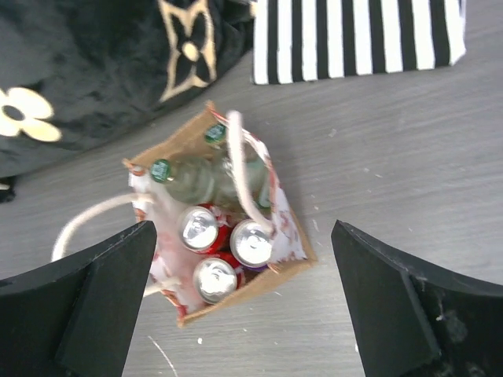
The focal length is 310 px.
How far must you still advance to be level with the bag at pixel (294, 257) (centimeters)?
9.7 cm
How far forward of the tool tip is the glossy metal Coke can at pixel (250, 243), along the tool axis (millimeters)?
100 mm
